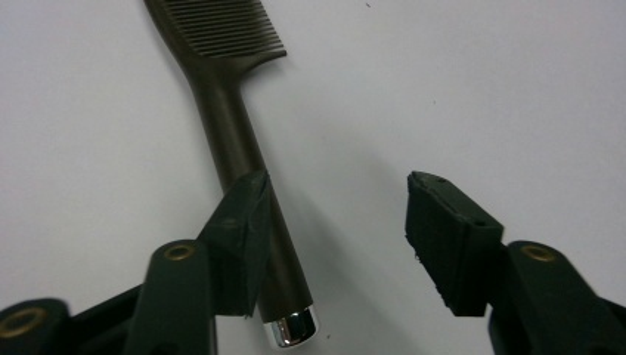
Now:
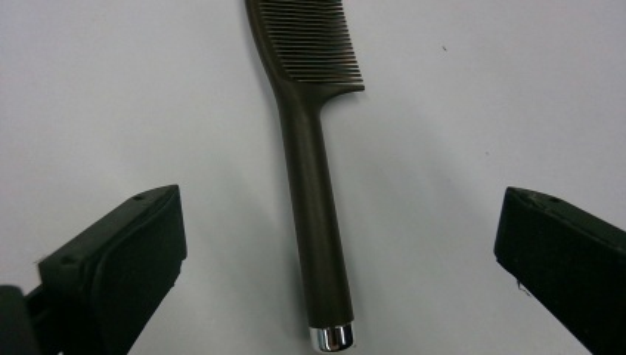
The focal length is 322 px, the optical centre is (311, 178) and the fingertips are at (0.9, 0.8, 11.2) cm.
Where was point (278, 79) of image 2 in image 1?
[185, 58]
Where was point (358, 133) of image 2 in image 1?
[288, 102]
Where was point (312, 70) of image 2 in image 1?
[223, 43]
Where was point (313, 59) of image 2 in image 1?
[224, 33]
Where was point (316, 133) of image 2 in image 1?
[236, 107]
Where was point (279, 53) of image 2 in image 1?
[184, 33]
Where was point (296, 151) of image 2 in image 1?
[216, 128]
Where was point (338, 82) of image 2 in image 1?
[256, 51]
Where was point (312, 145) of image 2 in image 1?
[232, 118]
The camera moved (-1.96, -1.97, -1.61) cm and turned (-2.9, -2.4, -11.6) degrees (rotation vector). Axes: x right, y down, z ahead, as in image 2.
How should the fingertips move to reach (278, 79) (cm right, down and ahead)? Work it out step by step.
In image 1: (185, 58)
Lens distortion: small
With the camera's turn undone = (185, 58) rotated by (2.9, 2.4, 11.6) degrees = (226, 19)
Shift in y = 19 - 79 = -60 px
Pixels from centre = 19 - 178 = -159 px
Depth = (focal length · move down - pixels from centre · move ahead) / shift = (322 · (-1.97) - (-159) · (-1.61)) / (-60) = (-634.34 - 255.99) / (-60) = -890.33 / (-60) = 14.8 cm
Right of the camera = (x - centre x) · depth / focal length = (278 - 311) · 14.8 / 322 = -1.5 cm
Down from the camera = (y - centre y) · depth / focal length = (79 - 178) · 14.8 / 322 = -4.6 cm
Offset = (right, down, depth) - fingertips = (-1.5, -4.6, 14.8) - (0.9, 0.8, 11.2) = (-2.4, -5.4, 3.6) cm
Between the fingers? no
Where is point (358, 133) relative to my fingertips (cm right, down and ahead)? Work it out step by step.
In image 1: (288, 102)
Lens distortion: small
With the camera's turn undone = (288, 102) rotated by (2.9, 2.4, 11.6) degrees = (319, 83)
Shift in y = 83 - 133 = -50 px
Pixels from centre = 83 - 178 = -95 px
Depth = (focal length · move down - pixels from centre · move ahead) / shift = (322 · (-1.97) - (-95) · (-1.61)) / (-50) = (-634.34 - 152.95) / (-50) = -787.29 / (-50) = 15.7 cm
Right of the camera = (x - centre x) · depth / focal length = (358 - 311) · 15.7 / 322 = 2.3 cm
Down from the camera = (y - centre y) · depth / focal length = (133 - 178) · 15.7 / 322 = -2.2 cm
Offset = (right, down, depth) - fingertips = (2.3, -2.2, 15.7) - (0.9, 0.8, 11.2) = (1.4, -3.0, 4.5) cm
Between the fingers? no
